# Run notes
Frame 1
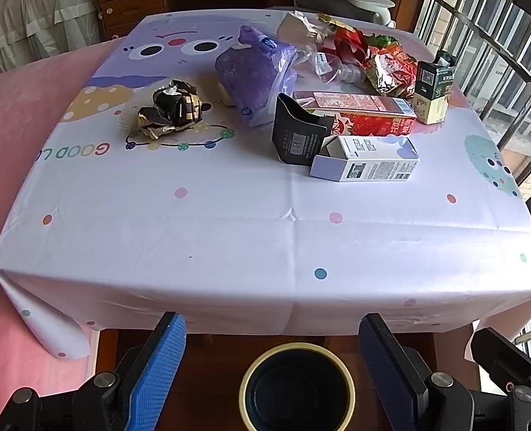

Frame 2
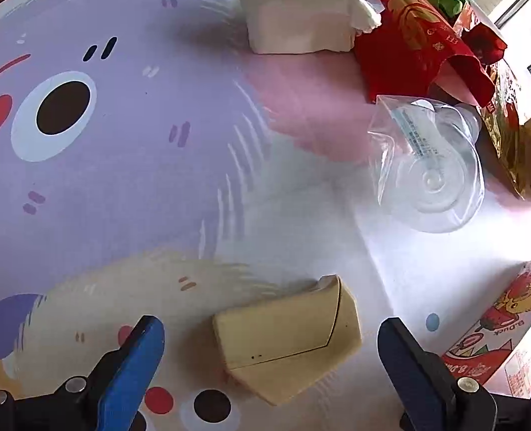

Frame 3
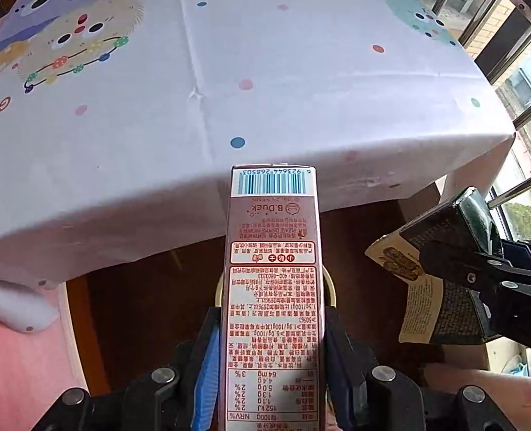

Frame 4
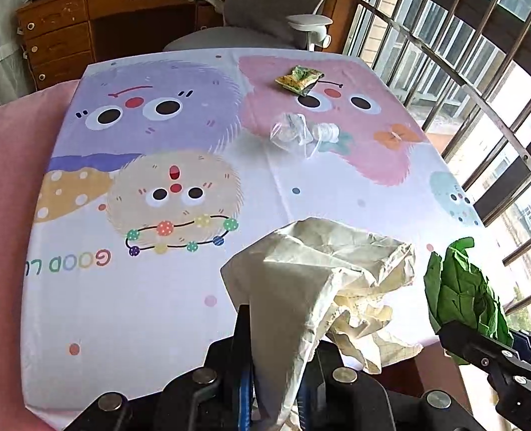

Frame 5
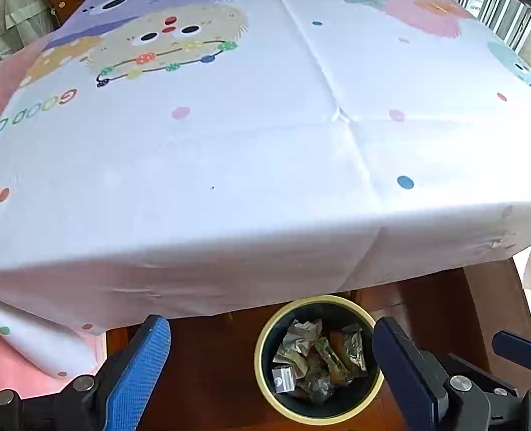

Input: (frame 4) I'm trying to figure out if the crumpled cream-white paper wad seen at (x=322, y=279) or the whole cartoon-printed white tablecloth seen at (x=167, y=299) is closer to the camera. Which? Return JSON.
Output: {"value": "crumpled cream-white paper wad"}
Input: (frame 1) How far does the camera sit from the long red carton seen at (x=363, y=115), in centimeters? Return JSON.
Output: {"value_cm": 30.1}
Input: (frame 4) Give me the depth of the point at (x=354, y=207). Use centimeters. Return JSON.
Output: {"value_cm": 40.5}
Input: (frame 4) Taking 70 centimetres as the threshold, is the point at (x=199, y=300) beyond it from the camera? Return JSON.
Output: {"value": false}
